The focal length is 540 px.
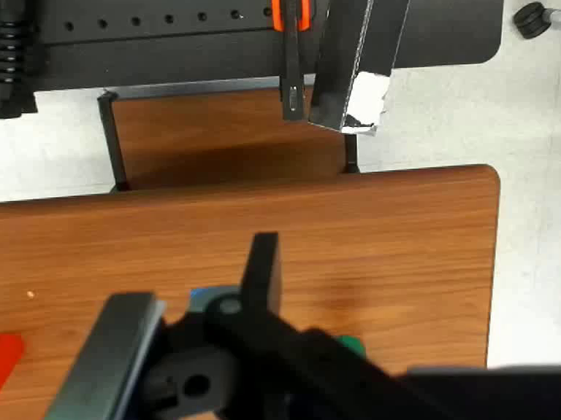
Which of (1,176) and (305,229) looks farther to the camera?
(1,176)

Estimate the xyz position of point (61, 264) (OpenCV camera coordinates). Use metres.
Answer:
(-0.181, 0.045, 0.473)

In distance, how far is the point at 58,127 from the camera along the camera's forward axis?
1.245 meters

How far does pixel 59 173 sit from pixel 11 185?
116mm

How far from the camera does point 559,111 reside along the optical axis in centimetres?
118.3

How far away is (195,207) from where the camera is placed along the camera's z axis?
45.2 centimetres

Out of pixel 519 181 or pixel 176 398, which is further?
pixel 519 181

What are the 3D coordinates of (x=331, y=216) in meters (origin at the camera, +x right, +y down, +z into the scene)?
(0.044, 0.005, 0.454)

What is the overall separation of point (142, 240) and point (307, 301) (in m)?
0.153

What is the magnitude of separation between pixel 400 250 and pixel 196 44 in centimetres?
24.4

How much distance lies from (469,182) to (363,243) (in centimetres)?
10.5

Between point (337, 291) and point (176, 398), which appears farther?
point (337, 291)

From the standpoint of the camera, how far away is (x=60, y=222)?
45.6cm

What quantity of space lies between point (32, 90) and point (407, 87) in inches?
35.49

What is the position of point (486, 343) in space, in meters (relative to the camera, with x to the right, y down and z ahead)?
(0.200, 0.130, 0.507)

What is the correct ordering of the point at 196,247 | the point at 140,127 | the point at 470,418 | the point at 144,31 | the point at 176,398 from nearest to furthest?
the point at 470,418 < the point at 176,398 < the point at 144,31 < the point at 196,247 < the point at 140,127

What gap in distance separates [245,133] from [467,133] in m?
0.590

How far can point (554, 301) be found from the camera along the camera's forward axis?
137.0 centimetres

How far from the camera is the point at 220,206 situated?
45.2cm

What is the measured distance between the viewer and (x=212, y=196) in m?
0.451

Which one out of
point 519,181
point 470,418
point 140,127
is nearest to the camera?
point 470,418

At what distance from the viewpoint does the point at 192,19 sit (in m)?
0.423

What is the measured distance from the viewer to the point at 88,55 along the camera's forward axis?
44.1 centimetres
